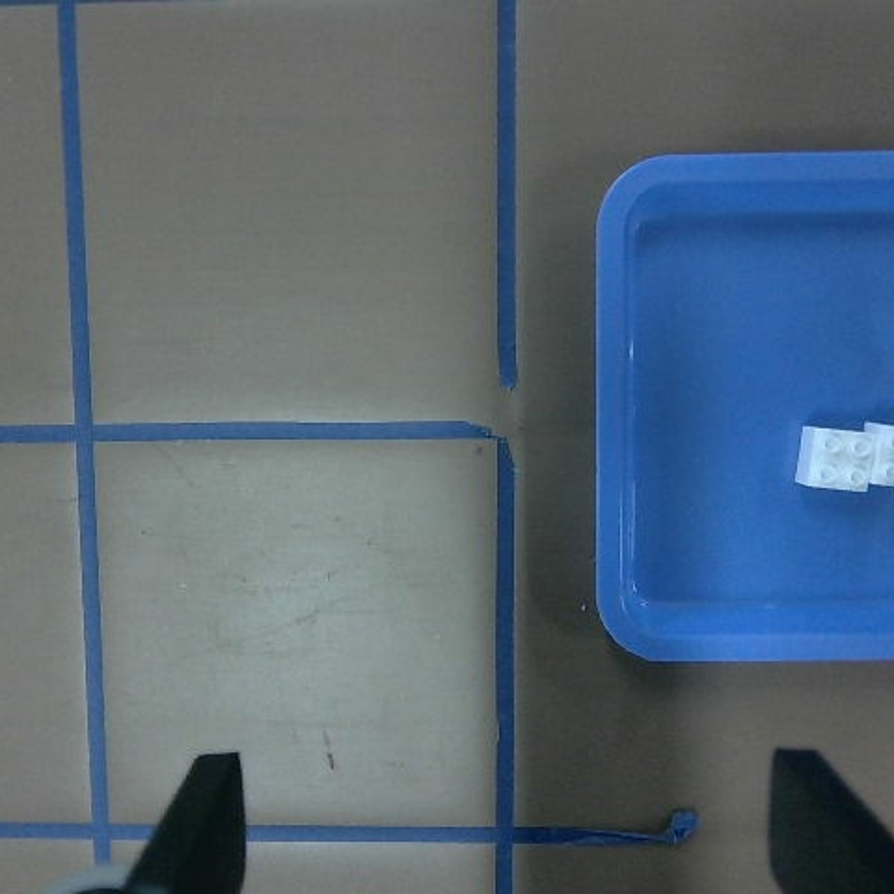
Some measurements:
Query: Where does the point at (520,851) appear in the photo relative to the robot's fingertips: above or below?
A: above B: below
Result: B: below
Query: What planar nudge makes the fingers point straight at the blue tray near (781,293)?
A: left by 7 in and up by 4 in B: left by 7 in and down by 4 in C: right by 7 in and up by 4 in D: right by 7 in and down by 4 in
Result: C: right by 7 in and up by 4 in
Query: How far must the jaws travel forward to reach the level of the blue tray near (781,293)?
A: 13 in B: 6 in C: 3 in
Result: A: 13 in
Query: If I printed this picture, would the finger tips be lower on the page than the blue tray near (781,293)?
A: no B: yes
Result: B: yes
